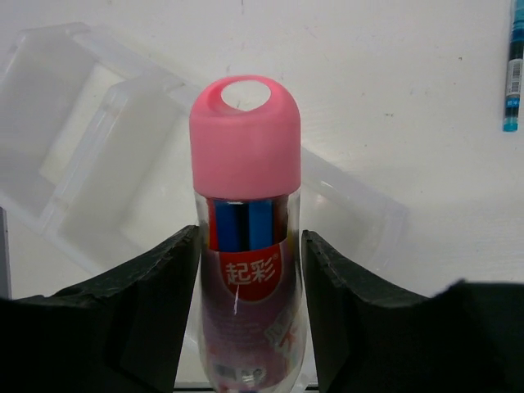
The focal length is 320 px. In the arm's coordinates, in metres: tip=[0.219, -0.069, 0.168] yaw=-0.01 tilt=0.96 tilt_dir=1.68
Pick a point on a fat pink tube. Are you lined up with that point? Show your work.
Fat pink tube: pixel (246, 156)
Spot straight below the gripper: (248, 235)
Gap right in the picture ≈ 0.007 m
Gap up in the picture ≈ 0.030 m
Picture right, in the arm's axes = (cos(yaw), sin(yaw)) = (cos(-0.01), sin(-0.01)) = (1.000, -0.010)
Picture up, in the arm's axes = (-sin(yaw), cos(yaw)) = (0.010, 1.000)
Move = gap right × picture right + gap up × picture up = 0.007 × (1.000, -0.010) + 0.030 × (0.010, 1.000) = (0.007, 0.030) m
Goal = tip + move = (0.219, -0.069) + (0.007, 0.030) = (0.226, -0.039) m
Length of the move = √(0.007² + 0.030²) = 0.031 m
Lined up (within 0.02 m)? 0.031 ≥ 0.02, so no
